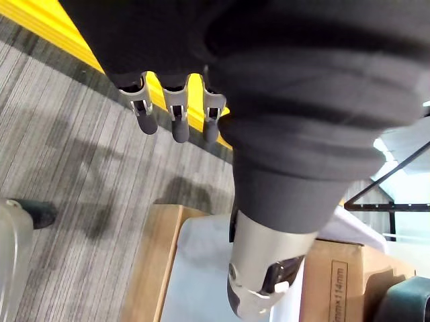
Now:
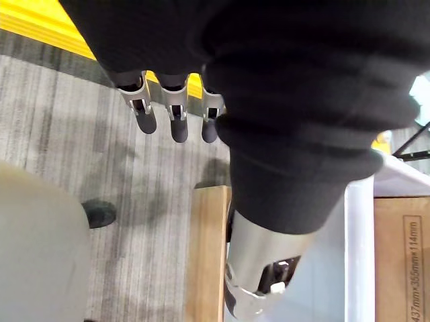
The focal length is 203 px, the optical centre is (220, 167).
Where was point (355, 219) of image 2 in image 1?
hidden
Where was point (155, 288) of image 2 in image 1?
[84, 309]
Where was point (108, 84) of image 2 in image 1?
[82, 80]
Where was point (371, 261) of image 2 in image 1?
[296, 306]
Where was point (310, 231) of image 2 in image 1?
on the gripper
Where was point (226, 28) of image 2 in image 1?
on the gripper
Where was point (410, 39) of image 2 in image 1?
on the gripper
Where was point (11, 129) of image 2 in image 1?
out of view
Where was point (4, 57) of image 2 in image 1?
out of view
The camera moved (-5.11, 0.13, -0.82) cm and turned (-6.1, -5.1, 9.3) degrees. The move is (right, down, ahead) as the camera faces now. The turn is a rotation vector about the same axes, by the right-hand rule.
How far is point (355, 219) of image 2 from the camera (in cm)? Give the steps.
In image 1: hidden, so can't triangulate
Depth by eye ≈ 26.4 cm
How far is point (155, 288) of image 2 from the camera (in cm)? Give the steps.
In image 1: (84, 309)
Lens distortion: small
Without the rotation = (84, 309) rotated by (6.1, 5.1, -9.3) degrees = (136, 289)
Parallax in x = 136 - 155 = -19 px
Pixels from centre = 136 - 220 = -84 px
Depth = (focal length · move right - pixels from centre · move ahead) / parallax = (203 · (-5.11) - (-84) · (-0.82)) / (-19) = (-1037.33 - 68.88) / (-19) = -1106.21 / (-19) = 58.2 cm
